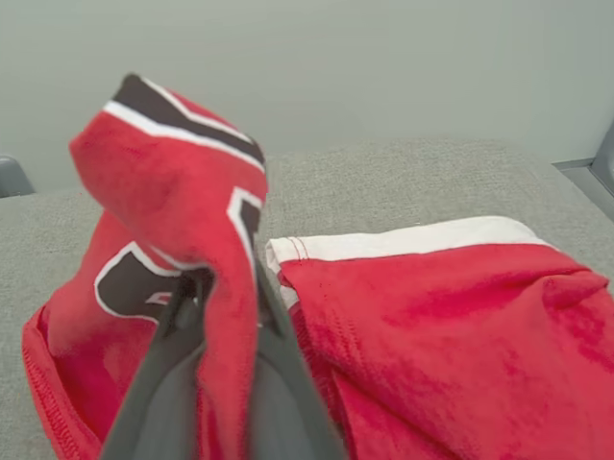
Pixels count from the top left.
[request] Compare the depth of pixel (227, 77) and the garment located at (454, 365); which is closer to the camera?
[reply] The garment located at (454, 365)
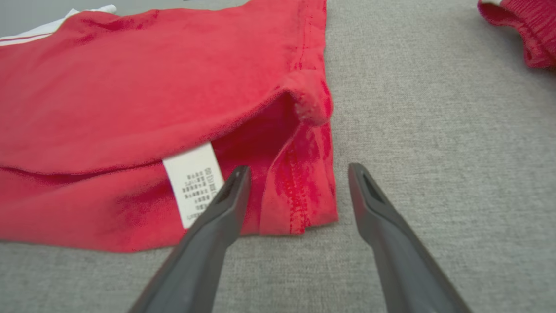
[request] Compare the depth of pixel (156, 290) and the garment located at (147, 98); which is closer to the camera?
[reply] Pixel (156, 290)
